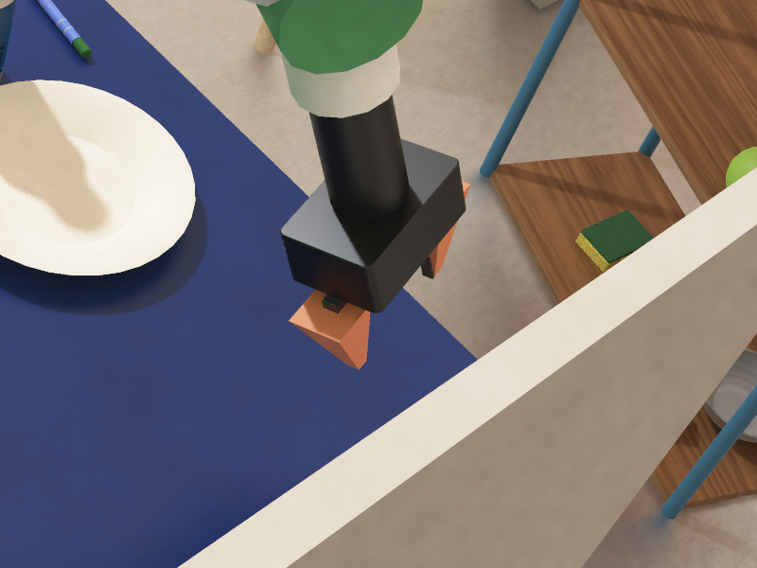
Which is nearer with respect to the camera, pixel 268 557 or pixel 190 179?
pixel 268 557

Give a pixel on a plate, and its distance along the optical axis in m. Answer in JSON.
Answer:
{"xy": [87, 181], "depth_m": 1.080}

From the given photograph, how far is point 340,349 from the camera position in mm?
886

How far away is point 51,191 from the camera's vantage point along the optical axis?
106.6cm

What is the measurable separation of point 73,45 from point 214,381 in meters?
0.274

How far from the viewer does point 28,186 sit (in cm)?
106.4

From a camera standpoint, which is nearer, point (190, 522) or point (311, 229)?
point (311, 229)

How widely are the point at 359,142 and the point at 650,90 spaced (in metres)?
1.206

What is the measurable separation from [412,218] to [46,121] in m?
0.333

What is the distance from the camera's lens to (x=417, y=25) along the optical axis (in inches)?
95.75

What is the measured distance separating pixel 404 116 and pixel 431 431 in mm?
1729

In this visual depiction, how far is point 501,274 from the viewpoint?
7.126 feet

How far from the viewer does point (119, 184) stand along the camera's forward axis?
1.087 m

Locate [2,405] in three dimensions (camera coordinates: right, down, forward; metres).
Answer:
(-0.206, 0.067, 0.962)

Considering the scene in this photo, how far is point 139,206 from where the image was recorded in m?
1.078

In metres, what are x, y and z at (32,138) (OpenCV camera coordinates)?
(-0.214, -0.090, 1.089)

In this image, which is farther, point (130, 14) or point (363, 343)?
point (130, 14)

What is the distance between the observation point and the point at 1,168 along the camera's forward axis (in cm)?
106.6
